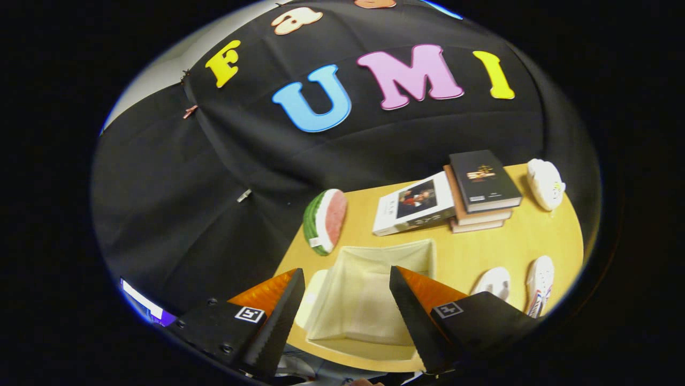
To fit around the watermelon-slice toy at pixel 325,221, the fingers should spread fifteen centimetres.
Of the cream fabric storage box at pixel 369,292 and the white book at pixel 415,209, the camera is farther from the white book.
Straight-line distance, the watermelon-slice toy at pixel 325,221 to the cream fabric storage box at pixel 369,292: thirty-one centimetres.
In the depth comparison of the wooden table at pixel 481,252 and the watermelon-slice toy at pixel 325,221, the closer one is the wooden table.
